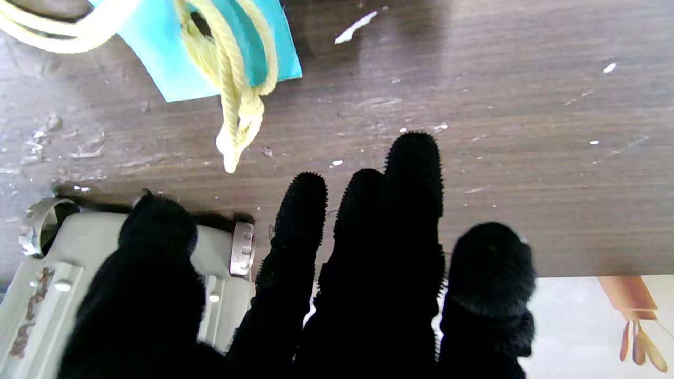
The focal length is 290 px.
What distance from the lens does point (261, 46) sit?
124 mm

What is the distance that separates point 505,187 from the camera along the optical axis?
0.748 ft

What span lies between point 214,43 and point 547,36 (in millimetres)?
140

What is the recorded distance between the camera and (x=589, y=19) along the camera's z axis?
0.371 ft

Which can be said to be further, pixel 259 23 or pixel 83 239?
pixel 83 239

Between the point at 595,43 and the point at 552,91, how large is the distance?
27mm

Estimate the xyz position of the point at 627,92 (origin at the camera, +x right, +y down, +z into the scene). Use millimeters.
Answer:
(154, -57, 144)

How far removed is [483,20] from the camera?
11.5 cm

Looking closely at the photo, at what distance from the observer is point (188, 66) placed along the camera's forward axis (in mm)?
134

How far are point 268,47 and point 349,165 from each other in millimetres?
100

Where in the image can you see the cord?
(234,100)

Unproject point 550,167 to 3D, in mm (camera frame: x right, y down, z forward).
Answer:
(160, -26, 204)

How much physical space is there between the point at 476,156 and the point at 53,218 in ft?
1.06

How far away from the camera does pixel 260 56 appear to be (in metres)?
0.13

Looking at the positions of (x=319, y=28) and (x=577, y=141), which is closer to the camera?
(x=319, y=28)

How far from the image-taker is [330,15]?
11.5 cm

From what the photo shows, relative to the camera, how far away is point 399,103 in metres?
0.15

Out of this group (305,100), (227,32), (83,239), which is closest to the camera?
(227,32)
